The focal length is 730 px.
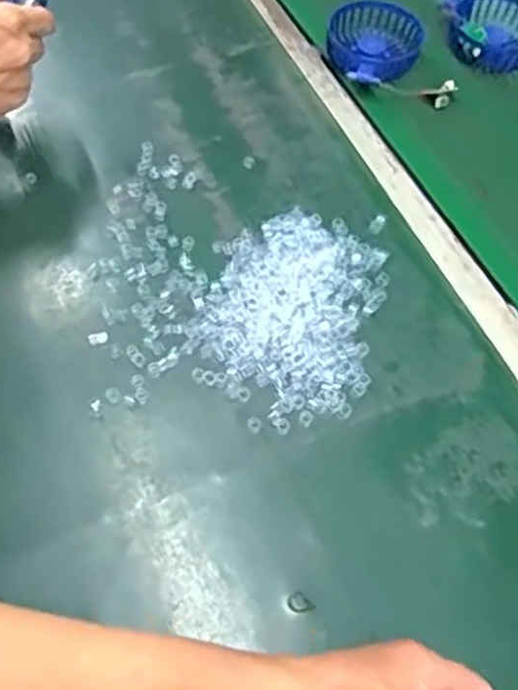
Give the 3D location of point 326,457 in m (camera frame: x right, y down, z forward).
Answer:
(0.043, 0.074, 0.496)

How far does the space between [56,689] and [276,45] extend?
589 millimetres

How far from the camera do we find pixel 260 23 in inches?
28.32

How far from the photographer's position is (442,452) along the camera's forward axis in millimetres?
505

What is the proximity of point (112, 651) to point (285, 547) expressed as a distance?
0.14 meters

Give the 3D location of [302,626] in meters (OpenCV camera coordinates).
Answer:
(0.025, 0.165, 0.444)

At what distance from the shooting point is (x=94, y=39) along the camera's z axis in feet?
2.25

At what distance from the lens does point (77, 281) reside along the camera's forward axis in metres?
0.55

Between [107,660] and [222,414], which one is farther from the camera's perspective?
[222,414]

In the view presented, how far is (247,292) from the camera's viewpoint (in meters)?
0.55

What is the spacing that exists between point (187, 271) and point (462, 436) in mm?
228

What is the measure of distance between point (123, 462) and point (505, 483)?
25.0cm

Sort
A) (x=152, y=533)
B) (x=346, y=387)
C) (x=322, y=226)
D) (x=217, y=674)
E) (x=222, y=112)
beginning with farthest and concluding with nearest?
(x=222, y=112) → (x=322, y=226) → (x=346, y=387) → (x=152, y=533) → (x=217, y=674)

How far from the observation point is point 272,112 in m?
0.66

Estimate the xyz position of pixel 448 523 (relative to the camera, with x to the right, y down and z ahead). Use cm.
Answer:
(11.8, 11.2, 48.1)

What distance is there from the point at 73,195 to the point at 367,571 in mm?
369

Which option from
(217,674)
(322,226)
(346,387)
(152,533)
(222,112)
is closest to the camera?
(217,674)

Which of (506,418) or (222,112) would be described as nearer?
(506,418)

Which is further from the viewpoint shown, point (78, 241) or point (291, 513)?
point (78, 241)

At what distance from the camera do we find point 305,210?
0.60 meters

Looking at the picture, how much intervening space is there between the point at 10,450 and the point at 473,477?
30.6cm

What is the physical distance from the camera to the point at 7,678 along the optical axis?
1.201ft

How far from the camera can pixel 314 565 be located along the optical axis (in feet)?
1.51
